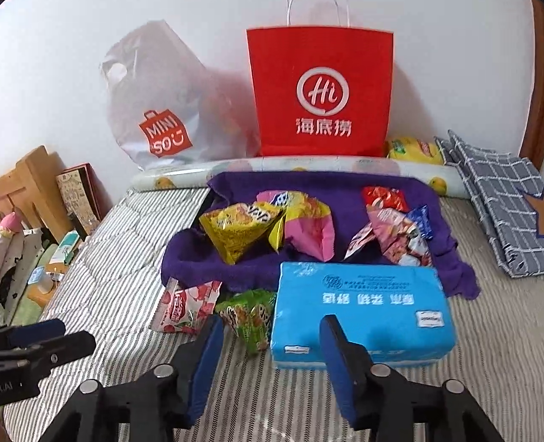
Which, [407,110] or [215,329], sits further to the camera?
[407,110]

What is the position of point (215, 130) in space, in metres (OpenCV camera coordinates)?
(-0.098, -0.161, 0.433)

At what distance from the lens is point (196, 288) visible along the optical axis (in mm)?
260

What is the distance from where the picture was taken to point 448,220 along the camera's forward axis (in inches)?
13.97

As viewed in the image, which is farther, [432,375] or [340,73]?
[340,73]

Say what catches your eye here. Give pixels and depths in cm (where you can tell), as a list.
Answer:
- blue tissue pack (360, 300): 19.3 cm
- green packet (252, 317): 20.4 cm
- strawberry packet (187, 306): 24.3 cm
- striped bed (487, 384)
- red paper bag (320, 92): 38.7 cm
- purple cloth (419, 192): 36.6 cm

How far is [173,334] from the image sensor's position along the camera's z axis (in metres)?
0.243

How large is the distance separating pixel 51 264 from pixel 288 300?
2.675 feet

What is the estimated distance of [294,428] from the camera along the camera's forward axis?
0.532ft

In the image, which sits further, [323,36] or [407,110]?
[407,110]

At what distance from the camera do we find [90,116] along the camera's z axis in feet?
1.831

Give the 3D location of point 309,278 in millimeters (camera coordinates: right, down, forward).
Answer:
(31, 49, 215)

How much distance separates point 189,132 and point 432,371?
48.2cm

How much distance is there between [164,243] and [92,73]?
54.1 centimetres

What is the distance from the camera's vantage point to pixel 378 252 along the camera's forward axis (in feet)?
0.989

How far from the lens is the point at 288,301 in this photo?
0.656 feet

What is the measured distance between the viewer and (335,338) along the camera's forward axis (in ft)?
0.310

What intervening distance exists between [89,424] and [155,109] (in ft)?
1.485
